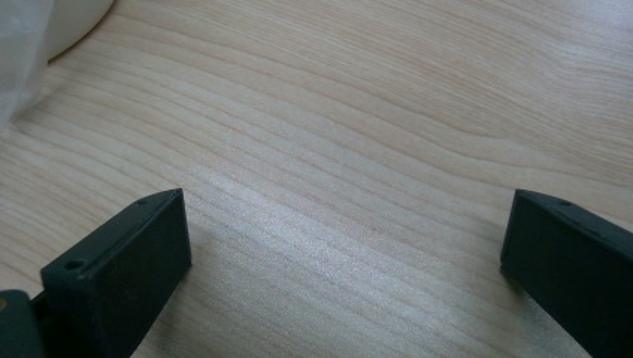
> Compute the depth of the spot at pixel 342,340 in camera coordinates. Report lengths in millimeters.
approximately 92 mm
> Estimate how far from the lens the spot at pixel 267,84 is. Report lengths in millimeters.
approximately 131 mm
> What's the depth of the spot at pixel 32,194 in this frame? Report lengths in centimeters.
approximately 11.1 cm
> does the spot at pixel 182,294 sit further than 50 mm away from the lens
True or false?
true
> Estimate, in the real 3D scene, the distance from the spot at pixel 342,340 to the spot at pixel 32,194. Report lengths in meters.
approximately 0.115 m
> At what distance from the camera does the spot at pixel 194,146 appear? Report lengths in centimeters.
approximately 11.9 cm
